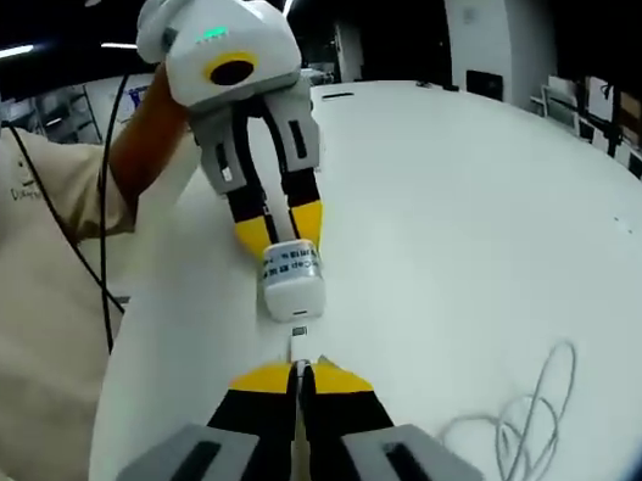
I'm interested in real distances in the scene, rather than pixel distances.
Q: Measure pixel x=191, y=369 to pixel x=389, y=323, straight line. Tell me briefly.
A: About 125 mm.
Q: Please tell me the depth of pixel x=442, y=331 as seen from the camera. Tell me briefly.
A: Its depth is about 137 mm.
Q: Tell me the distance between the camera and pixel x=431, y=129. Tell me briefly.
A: Maybe 457 mm.
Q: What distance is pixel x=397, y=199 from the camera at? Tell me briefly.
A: Approximately 258 mm.
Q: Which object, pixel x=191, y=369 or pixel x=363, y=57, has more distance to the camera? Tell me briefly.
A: Pixel x=363, y=57 is further.
